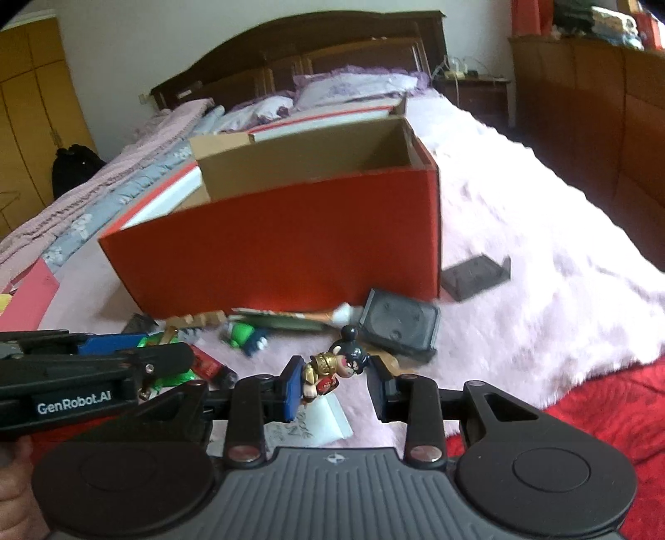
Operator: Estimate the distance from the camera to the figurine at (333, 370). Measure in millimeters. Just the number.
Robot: 137
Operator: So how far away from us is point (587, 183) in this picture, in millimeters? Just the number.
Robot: 1051
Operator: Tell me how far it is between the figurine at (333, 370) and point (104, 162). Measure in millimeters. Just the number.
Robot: 3173
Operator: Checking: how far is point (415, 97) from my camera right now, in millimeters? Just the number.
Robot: 1251
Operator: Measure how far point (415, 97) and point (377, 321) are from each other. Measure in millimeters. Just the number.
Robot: 1429
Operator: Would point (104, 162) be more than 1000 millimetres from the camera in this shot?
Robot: Yes.
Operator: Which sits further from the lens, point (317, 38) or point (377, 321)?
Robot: point (317, 38)
